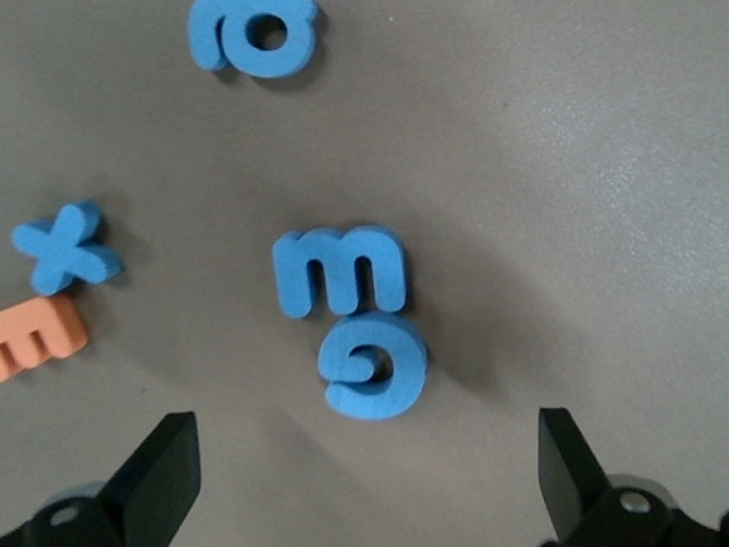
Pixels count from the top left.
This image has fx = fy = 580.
**teleop check: sideways distance from claw to the orange letter? Roughly is fine.**
left: 104 millimetres

**how far ahead of the gripper tips is the orange letter along its axis
Roughly is fine.**
12 millimetres

**Up or down, and how much, to bring the fingers in line with the orange letter in the wrist camera picture? Roughly is fine.**
up: 19 millimetres

